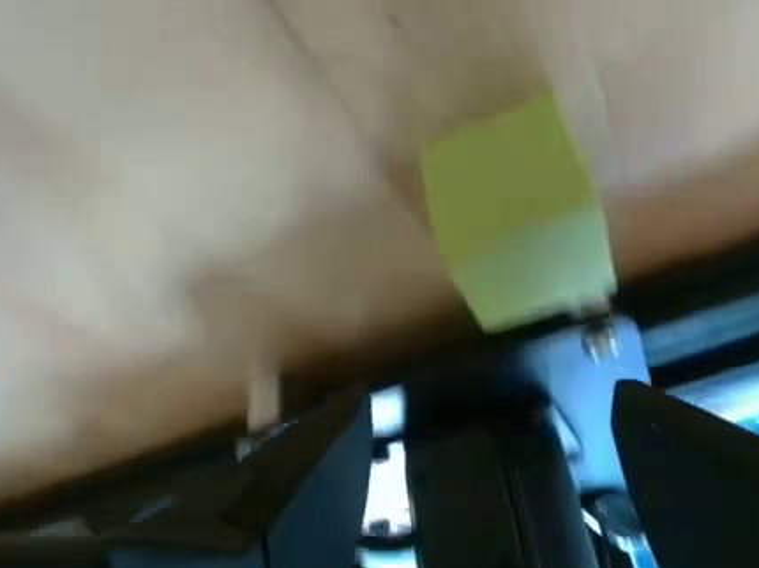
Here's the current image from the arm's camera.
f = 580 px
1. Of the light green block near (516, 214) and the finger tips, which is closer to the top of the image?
the light green block near (516, 214)
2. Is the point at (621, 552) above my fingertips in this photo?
no
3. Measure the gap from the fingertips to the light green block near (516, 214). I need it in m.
0.038
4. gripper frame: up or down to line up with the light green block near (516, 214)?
up
